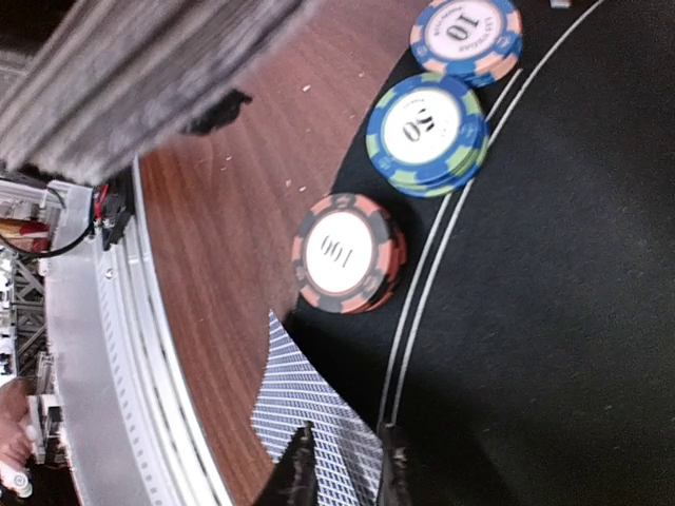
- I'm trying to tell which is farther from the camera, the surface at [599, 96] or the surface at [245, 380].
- It would be the surface at [245, 380].
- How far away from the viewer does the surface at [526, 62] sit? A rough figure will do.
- 97mm, roughly.
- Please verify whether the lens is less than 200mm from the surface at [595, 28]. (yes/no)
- Yes
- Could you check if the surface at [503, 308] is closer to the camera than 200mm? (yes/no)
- Yes
